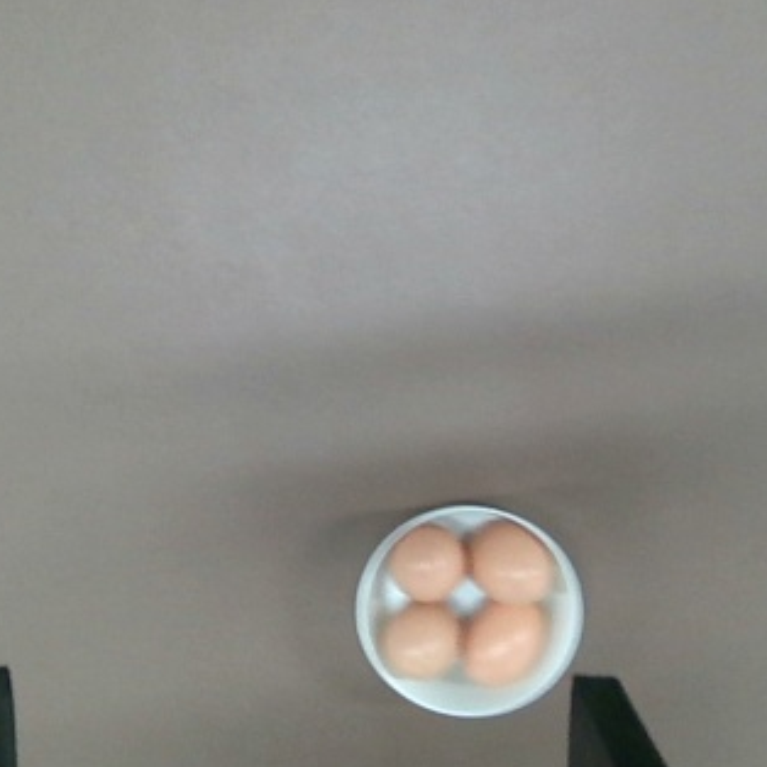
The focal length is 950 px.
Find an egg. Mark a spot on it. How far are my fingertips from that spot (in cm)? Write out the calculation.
Where the fingertips would meet: at (300, 694), depth: about 16.4 cm
Egg: at (431, 555), depth: about 51.0 cm
Forward = object depth - fingertip depth = 51.0 - 16.4 = 34.6 cm
Right of the fingertips: about 4.8 cm
Down from the fingertips: about 5.1 cm
Distance = sqrt(forward^2 + right^2 + down^2) = sqrt(34.6^2 + 4.8^2 + 5.1^2) = 35.3 cm
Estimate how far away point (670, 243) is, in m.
0.536
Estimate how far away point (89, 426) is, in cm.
56.3
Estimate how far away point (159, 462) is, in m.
0.563
